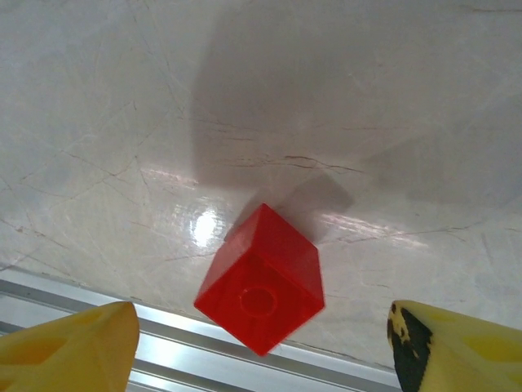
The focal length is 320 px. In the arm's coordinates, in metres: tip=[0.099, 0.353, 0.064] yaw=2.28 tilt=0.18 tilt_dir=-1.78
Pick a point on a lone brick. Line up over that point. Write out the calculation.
Lone brick: at (261, 289)
Going straight down, the gripper lands at: (265, 295)
Gap right in the picture ≈ -0.001 m
Gap up in the picture ≈ 0.002 m
Picture right, in the arm's axes = (cos(yaw), sin(yaw)) = (cos(2.28), sin(2.28)) = (-0.651, 0.759)
Picture up, in the arm's axes = (-sin(yaw), cos(yaw)) = (-0.759, -0.651)
Move = gap right · picture right + gap up · picture up = -0.001 · (-0.651, 0.759) + 0.002 · (-0.759, -0.651) = (-0.001, -0.002) m
New position = tip + move = (0.099, 0.353) + (-0.001, -0.002) = (0.098, 0.351) m
Distance to move = √((-0.001)² + (-0.002)²) = 0.002 m
Lined up to begin with (within 0.02 m)? 0.002 < 0.02, so yes
